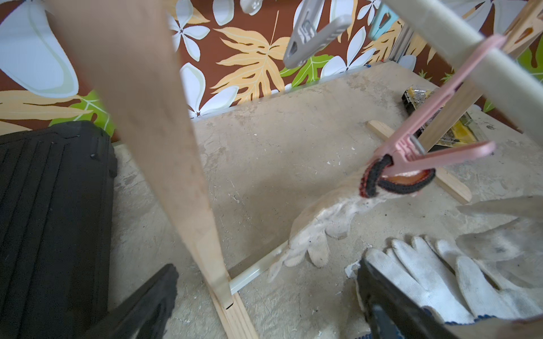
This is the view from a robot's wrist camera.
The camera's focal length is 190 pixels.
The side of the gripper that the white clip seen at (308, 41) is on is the right.
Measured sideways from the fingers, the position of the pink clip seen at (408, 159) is 7.8 centimetres right.
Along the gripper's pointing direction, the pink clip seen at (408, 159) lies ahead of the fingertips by 3.4 centimetres.
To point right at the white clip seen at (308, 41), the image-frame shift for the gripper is up.
